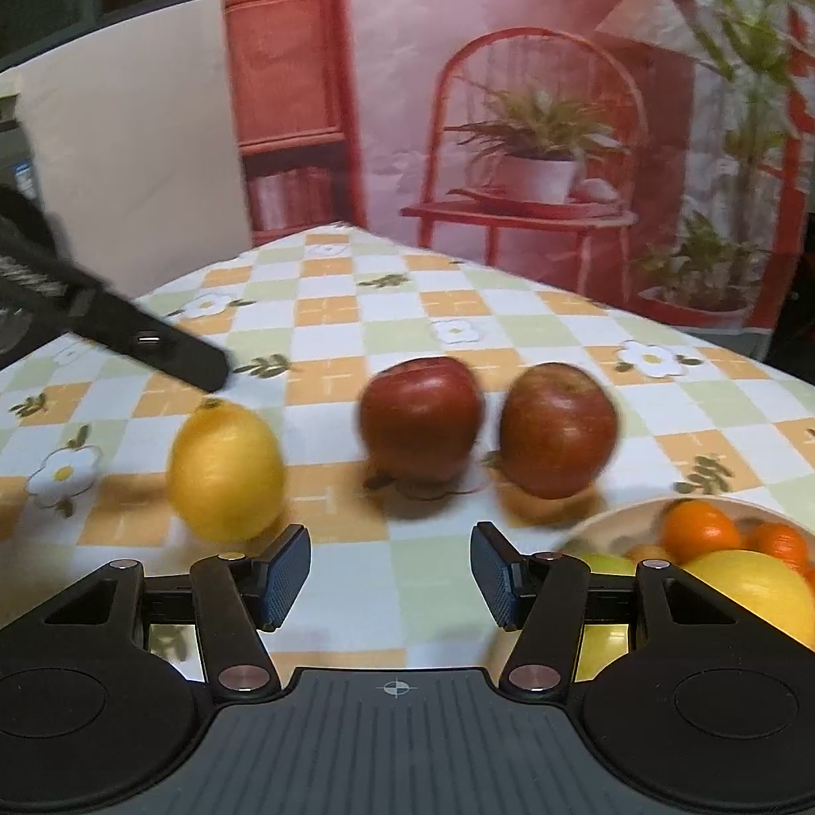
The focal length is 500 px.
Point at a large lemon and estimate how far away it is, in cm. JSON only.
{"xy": [223, 467], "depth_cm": 19.3}
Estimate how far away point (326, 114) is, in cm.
70.1
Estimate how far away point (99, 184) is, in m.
0.985
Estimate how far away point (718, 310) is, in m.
0.948
